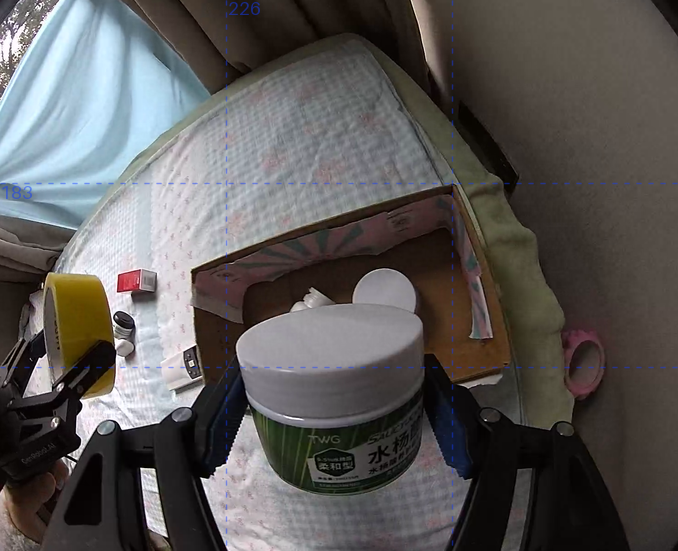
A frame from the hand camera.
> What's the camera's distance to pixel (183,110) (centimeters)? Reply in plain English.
From the look of it, pixel (183,110) is 76.2 cm from the camera.
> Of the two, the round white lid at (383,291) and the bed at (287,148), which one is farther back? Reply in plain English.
Comparing the round white lid at (383,291) with the bed at (287,148), the object at greater depth is the bed.
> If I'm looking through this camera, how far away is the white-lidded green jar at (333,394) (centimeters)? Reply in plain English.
In this image, the depth of the white-lidded green jar at (333,394) is roughly 7.1 cm.
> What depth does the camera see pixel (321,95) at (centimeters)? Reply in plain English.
Along the camera's viewing axis, pixel (321,95) is 43.7 cm out.
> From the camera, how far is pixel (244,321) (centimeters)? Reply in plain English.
The distance from the camera to pixel (244,321) is 38.4 cm.
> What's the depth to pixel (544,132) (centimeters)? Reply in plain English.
The camera is separated from pixel (544,132) by 31.9 cm.
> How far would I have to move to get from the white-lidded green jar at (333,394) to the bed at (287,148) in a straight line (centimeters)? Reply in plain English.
The estimated distance from the bed at (287,148) to the white-lidded green jar at (333,394) is 44.3 cm.
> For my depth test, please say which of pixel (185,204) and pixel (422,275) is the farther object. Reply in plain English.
Depth comparison of pixel (185,204) and pixel (422,275): the farther is pixel (185,204).
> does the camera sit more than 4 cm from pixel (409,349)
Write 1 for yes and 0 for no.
1
